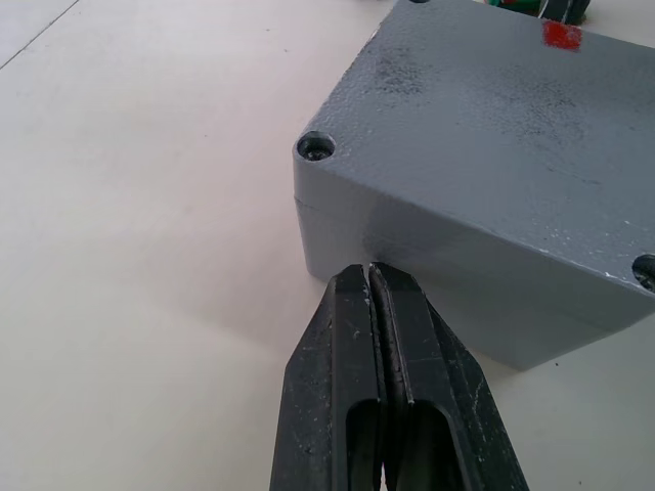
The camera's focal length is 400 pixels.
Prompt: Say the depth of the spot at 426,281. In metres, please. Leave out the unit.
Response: 0.086

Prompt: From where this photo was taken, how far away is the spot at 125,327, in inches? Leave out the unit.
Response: 4.3

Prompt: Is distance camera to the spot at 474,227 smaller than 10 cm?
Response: Yes

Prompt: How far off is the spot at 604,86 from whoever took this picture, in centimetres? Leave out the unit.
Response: 8.8

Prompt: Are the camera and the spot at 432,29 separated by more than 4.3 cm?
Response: Yes

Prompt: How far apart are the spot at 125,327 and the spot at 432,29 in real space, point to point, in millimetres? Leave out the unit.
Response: 111

